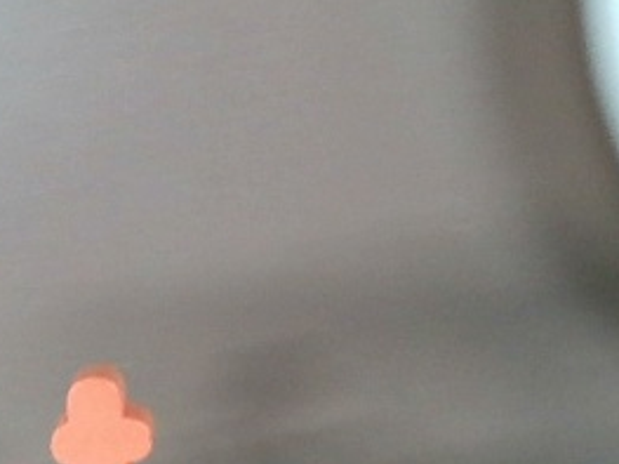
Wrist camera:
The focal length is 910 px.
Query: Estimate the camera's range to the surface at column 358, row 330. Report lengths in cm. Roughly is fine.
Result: 23
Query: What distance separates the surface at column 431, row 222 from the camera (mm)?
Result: 228
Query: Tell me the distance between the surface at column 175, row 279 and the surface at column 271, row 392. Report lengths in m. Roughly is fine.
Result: 0.04
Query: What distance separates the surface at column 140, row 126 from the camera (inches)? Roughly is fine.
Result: 9
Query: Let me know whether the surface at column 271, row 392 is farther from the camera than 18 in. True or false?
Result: False
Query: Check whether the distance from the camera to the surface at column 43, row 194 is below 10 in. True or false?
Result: True
